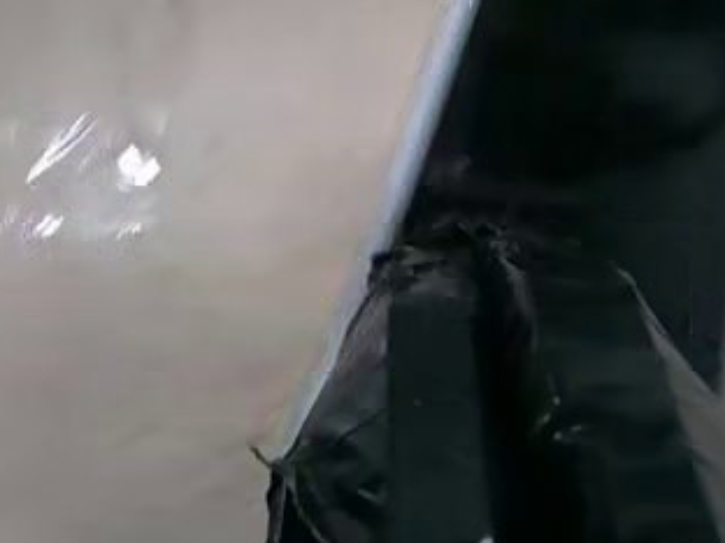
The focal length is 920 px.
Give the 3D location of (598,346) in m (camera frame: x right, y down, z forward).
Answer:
(0.017, 0.005, 0.067)

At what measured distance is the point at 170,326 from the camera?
0.14 m

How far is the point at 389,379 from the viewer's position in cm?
6.5

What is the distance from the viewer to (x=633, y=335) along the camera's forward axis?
0.07 meters

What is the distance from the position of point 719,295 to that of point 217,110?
81 millimetres

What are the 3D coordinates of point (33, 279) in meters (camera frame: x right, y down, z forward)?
(-0.050, 0.001, 0.141)

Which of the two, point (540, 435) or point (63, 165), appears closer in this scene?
point (540, 435)

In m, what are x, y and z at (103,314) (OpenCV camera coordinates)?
(-0.039, 0.006, 0.139)

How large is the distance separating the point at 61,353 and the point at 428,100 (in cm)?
6.7

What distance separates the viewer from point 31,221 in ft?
0.47

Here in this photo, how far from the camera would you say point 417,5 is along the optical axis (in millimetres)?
147

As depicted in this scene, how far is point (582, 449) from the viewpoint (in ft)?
0.20

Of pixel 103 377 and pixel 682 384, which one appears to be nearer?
pixel 682 384

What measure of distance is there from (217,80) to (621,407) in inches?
4.02

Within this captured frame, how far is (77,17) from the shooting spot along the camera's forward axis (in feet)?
0.50

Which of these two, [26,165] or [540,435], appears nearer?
[540,435]

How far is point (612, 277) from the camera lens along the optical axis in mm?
76

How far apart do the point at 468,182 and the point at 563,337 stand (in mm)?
71

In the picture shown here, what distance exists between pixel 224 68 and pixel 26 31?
0.04 m

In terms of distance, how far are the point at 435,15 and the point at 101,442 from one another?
0.08 meters

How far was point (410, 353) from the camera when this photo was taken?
0.222 feet
